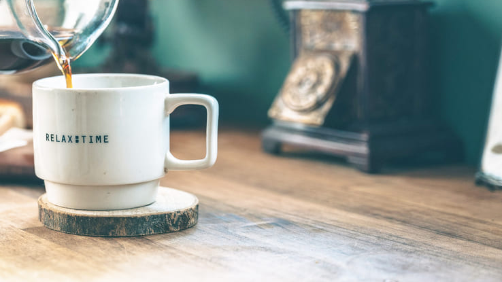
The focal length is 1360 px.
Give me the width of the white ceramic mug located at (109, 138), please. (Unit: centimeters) Approx. 10.6 cm
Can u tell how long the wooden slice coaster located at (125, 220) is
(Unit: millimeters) Approx. 90 mm
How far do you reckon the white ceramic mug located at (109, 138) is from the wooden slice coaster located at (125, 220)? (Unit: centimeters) Approx. 4.8 cm
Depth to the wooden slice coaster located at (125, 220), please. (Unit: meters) Approx. 0.775 m
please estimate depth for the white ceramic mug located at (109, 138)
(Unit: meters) Approx. 0.774 m
